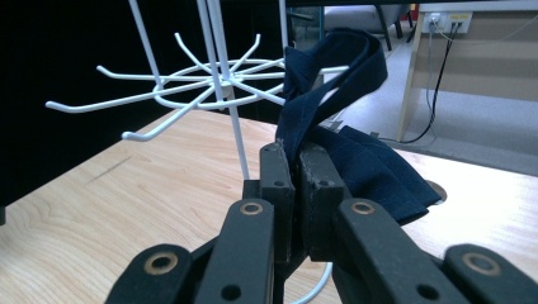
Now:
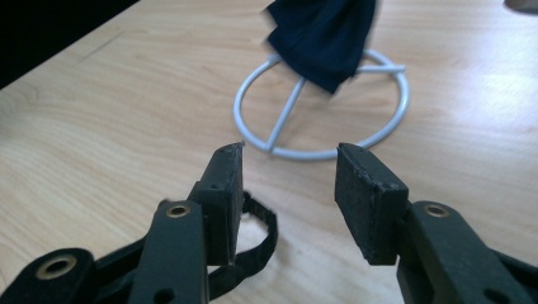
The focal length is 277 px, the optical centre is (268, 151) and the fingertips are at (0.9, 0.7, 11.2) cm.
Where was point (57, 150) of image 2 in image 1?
[63, 275]
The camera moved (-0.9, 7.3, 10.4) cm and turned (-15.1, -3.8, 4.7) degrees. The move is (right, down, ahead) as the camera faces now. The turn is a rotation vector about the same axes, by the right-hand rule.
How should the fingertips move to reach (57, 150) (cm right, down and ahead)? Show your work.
In image 1: (63, 275)
Lens distortion: small
With the camera's turn undone = (63, 275) rotated by (15.1, 3.8, -4.7) degrees = (112, 205)
Disparity in x = 112 − 57 = 55 px
Pixels from centre = 112 − 268 = -156 px
Depth = (focal length × move right − pixels from centre × move ahead) / disparity = (277 × (-0.9) − (-156) × 10.4) / 55 = (-249.3 − (-1622.4)) / 55 = 1373.1 / 55 = 25.0 cm
Right of the camera ≈ -19.3 cm
Down from the camera ≈ -0.1 cm
Offset = (right, down, depth) − fingertips = (-19.3, -0.1, 25.0) − (0.9, 0.7, 11.2) = (-20.2, -0.8, 13.8) cm
Between the fingers? no
